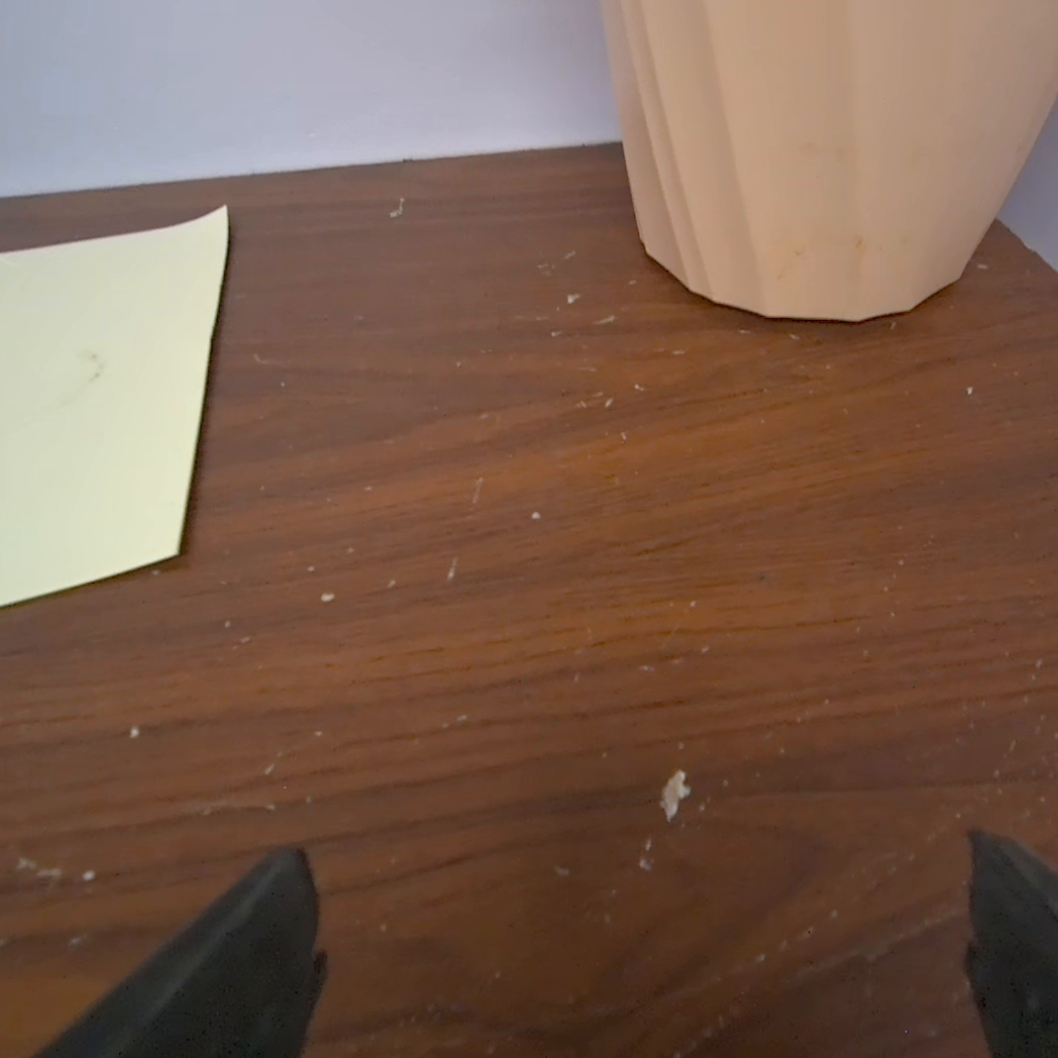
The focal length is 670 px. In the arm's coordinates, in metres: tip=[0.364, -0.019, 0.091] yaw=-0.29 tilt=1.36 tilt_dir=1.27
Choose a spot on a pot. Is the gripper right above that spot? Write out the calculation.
Pot: at (847, 88)
Spot straight below the gripper: (606, 1039)
Gap right in the picture ≈ 0.075 m
Gap up in the picture ≈ 0.218 m
Picture right, in the arm's axes = (cos(yaw), sin(yaw)) = (cos(-0.29), sin(-0.29)) = (0.958, -0.286)
Picture up, in the arm's axes = (-sin(yaw), cos(yaw)) = (0.286, 0.958)
Move = gap right × picture right + gap up × picture up = 0.075 × (0.958, -0.286) + 0.218 × (0.286, 0.958) = (0.134, 0.187) m
New position = tip + move = (0.364, -0.019) + (0.134, 0.187) = (0.498, 0.168) m
Distance to move = √(0.134² + 0.187²) = 0.230 m
Lined up (within 0.02 m)? 0.230 ≥ 0.02, so no
